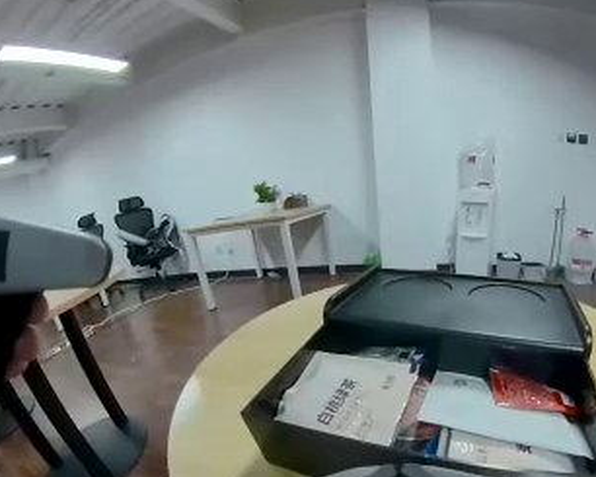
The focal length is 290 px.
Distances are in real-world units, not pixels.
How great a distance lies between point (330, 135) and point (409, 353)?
117.40 inches

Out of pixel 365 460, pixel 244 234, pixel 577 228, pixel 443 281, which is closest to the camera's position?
pixel 365 460

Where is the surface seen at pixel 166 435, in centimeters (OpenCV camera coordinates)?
(-68.0, 85.2, 120.4)

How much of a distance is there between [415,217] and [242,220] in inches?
58.24

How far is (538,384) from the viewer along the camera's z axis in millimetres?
157

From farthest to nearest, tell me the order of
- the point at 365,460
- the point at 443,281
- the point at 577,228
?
1. the point at 577,228
2. the point at 443,281
3. the point at 365,460

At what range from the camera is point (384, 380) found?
194 mm

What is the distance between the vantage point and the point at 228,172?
353.4 centimetres

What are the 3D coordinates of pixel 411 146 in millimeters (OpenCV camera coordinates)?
(936, -838, 2494)

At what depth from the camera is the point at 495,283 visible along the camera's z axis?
27.2 cm

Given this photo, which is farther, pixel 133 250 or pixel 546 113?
pixel 133 250

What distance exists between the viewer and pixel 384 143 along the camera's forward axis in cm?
259.2

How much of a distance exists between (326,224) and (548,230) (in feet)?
7.262

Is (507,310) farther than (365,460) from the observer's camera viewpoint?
Yes

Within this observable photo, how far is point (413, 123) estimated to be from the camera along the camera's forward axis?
2454 mm

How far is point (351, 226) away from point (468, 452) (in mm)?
2983

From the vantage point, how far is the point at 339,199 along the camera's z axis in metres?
3.061

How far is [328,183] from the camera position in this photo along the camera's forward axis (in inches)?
121.35

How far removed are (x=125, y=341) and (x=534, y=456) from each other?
9.625ft

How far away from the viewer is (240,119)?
10.990 ft

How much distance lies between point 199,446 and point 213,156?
11.952 ft

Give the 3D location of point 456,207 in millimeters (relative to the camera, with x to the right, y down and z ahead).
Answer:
(1430, -357, 2522)

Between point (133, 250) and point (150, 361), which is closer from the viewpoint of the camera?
point (150, 361)
